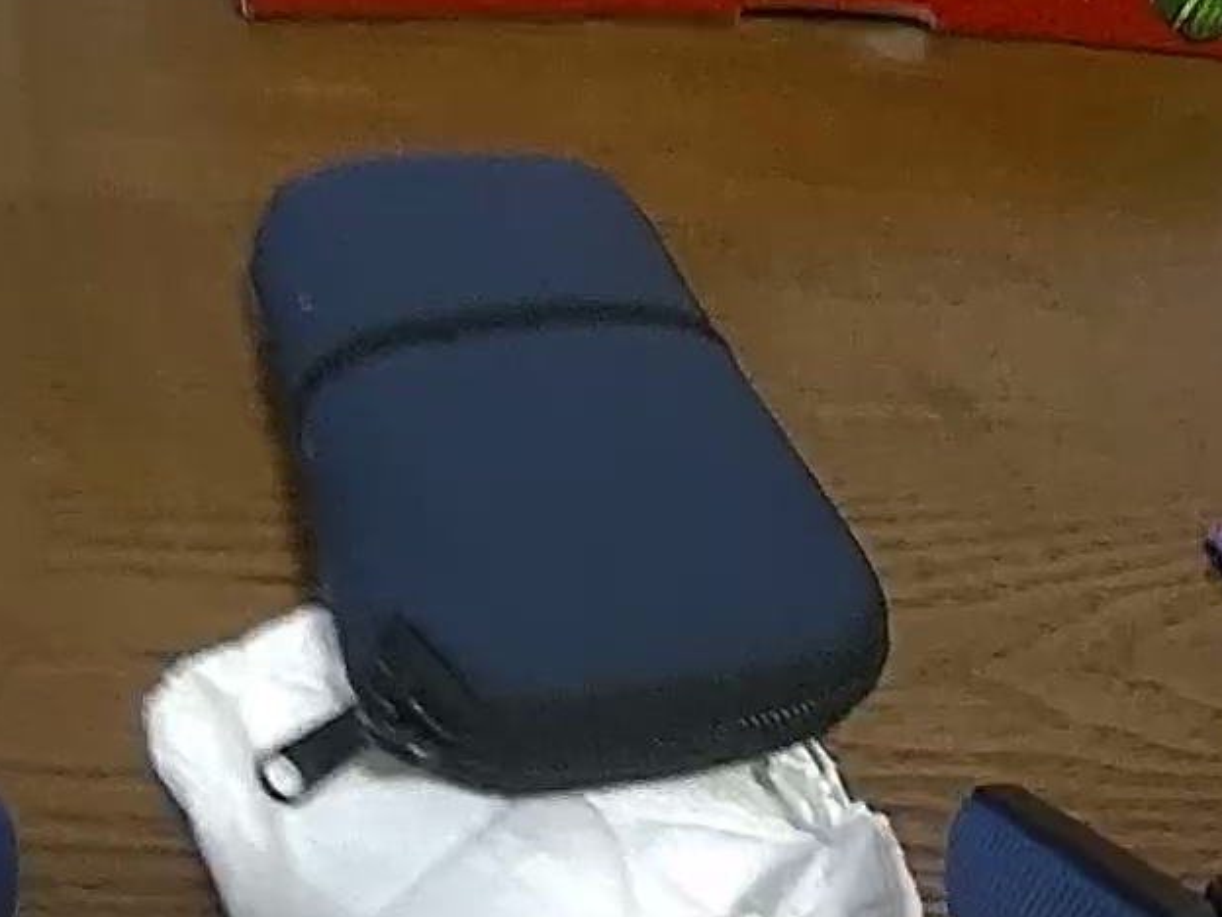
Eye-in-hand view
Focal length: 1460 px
- Can I get the width of the bag at [582, 569]? A rough figure will do. Write numbers in words.
- seven centimetres
- From where this photo was taken, how far away is the bag at [582, 569]? A rough figure will do. Write numbers in words.
- eighteen centimetres
